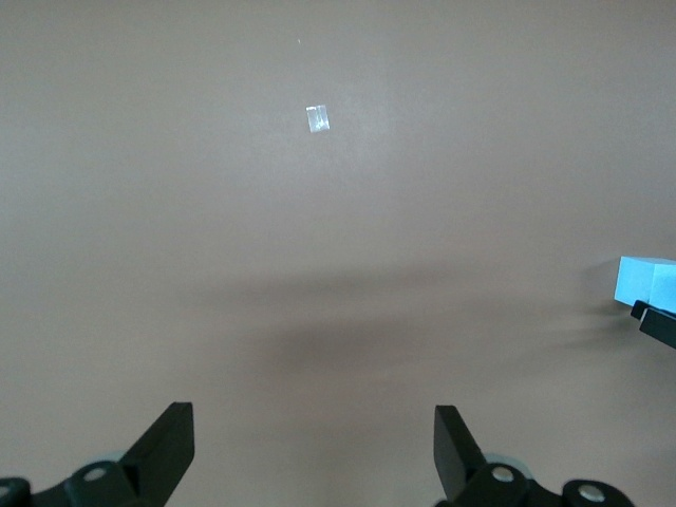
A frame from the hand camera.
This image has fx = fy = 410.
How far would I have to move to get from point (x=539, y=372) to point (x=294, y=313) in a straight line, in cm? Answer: roughly 34.6 centimeters
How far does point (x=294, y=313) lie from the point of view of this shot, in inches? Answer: I'd say 21.4 inches.
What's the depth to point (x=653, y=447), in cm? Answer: Looks like 58.1 centimeters.
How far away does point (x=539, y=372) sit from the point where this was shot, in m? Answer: 0.561 meters, roughly.
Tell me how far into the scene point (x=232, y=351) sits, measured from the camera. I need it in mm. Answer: It's about 553 millimeters away.
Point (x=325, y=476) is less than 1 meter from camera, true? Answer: yes
